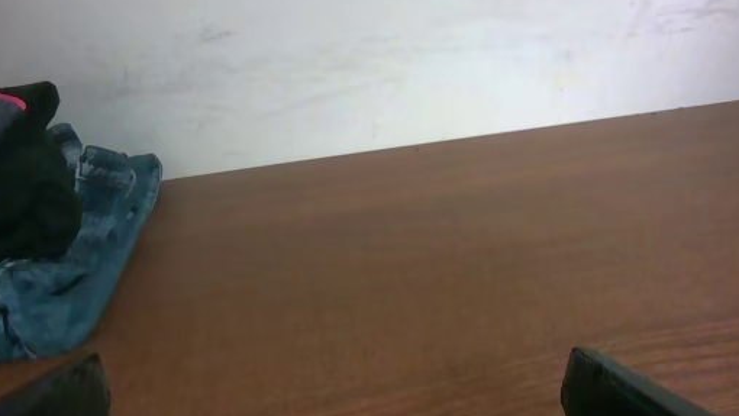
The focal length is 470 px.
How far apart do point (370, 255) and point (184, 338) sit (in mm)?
176

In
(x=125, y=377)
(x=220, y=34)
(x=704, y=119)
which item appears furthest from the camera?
(x=704, y=119)

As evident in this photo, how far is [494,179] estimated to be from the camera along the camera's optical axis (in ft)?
1.83

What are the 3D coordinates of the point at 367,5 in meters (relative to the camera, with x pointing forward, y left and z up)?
(0.561, 0.003, 0.241)

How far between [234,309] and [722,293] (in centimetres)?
38.2

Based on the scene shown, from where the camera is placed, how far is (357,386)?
0.31 metres

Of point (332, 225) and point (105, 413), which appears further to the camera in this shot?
point (332, 225)

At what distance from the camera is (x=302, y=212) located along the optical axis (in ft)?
1.70

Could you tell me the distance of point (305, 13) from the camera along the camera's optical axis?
1.805 ft

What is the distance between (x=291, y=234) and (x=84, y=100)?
0.31 metres

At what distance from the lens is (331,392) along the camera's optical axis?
30.7cm

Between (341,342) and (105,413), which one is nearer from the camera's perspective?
(105,413)

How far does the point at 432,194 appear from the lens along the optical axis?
536mm

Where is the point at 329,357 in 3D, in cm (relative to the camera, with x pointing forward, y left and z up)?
(33.4, 2.9, -10.6)

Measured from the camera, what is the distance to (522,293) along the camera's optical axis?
0.38 metres

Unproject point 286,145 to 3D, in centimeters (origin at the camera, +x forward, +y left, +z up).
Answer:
(62.2, 11.2, 8.3)

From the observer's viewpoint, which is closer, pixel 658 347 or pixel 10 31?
pixel 658 347

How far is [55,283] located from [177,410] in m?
0.14

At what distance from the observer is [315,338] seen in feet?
1.15

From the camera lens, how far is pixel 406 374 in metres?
0.32

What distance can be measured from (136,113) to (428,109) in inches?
14.70

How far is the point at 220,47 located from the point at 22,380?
39.5 centimetres

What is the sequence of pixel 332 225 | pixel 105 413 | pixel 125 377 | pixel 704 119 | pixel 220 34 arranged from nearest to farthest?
pixel 105 413 < pixel 125 377 < pixel 332 225 < pixel 220 34 < pixel 704 119
